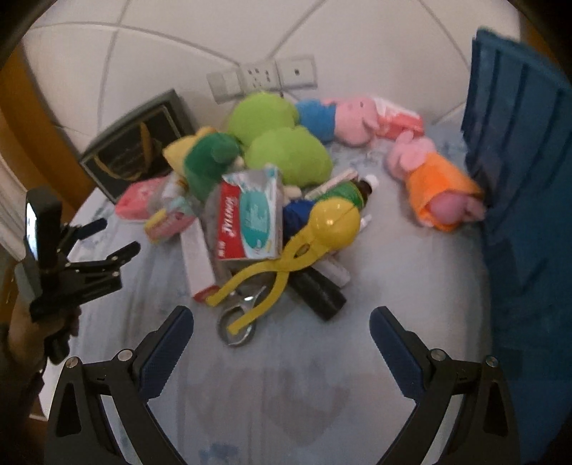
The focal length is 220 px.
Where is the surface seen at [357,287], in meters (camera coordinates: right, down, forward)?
(0.083, 0.053, 0.241)

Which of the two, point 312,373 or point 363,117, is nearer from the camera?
point 312,373

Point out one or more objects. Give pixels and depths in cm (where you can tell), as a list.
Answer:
- blue container (526,200)
- table (393,272): 24.8 cm

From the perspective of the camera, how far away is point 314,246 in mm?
204

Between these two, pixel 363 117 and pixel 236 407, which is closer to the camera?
pixel 236 407

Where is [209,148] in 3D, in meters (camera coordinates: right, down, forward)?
(-0.111, -0.137, 0.285)

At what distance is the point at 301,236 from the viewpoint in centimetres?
20.7

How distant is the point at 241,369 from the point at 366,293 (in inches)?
6.46

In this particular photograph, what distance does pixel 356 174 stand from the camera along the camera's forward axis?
12.48 inches

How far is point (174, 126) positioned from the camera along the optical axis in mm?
371

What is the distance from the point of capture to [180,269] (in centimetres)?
28.5

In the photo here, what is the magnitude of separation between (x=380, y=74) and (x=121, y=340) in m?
0.701

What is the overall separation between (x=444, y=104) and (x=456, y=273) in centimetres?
45.0

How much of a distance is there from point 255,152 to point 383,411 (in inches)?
13.96

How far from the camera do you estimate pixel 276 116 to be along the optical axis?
0.978ft

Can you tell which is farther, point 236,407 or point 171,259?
point 171,259

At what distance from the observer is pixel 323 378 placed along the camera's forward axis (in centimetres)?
18.8

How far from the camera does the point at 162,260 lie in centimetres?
29.6
